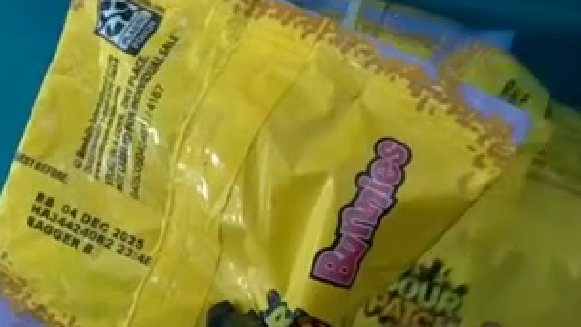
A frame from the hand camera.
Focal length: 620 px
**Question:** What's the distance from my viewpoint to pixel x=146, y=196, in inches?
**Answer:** 4.2 in

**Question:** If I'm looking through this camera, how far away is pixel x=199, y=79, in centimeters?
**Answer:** 10.7 cm

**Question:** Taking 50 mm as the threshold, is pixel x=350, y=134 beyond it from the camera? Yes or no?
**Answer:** yes

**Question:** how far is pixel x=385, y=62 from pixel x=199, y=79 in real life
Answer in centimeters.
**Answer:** 3.1 cm

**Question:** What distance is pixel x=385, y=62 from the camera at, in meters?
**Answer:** 0.104 m

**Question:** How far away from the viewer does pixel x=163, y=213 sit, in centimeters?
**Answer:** 10.6 cm

